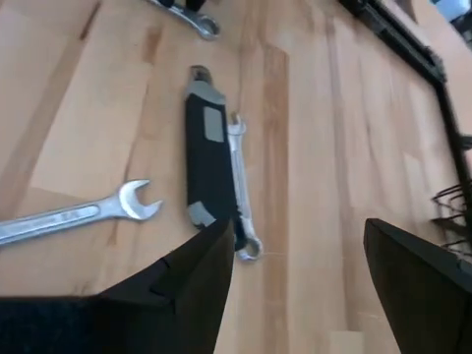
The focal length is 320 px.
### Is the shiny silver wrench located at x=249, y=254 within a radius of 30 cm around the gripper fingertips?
Yep.

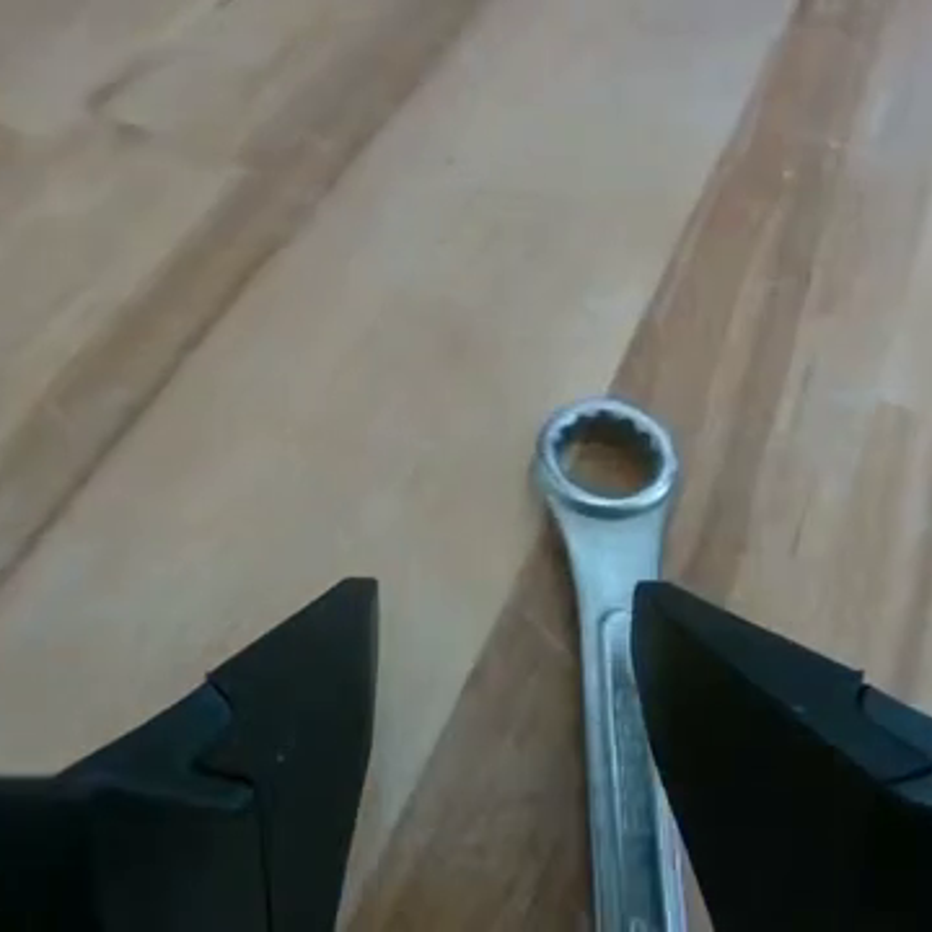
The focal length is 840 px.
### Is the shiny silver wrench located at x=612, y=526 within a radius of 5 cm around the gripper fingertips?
Yep.

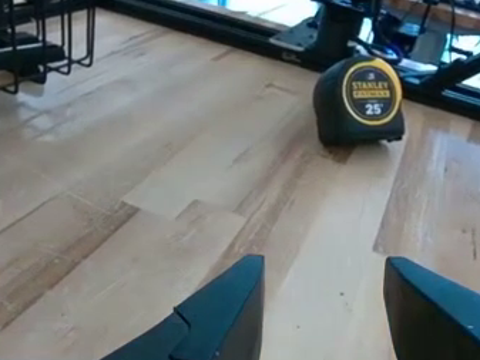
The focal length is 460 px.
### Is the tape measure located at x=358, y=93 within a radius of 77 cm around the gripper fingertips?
Yep.

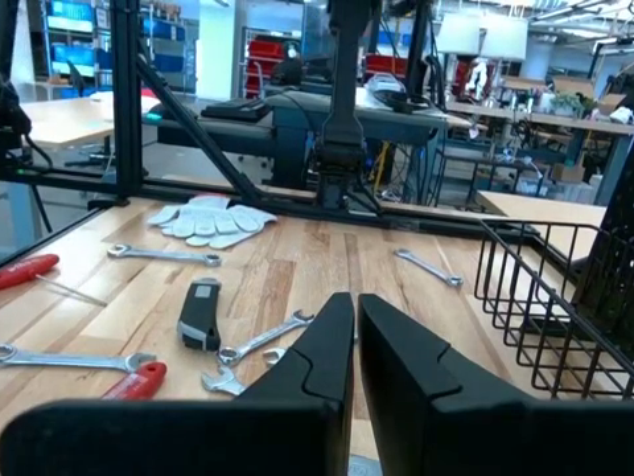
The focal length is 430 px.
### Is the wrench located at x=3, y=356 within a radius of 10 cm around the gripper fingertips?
Nope.

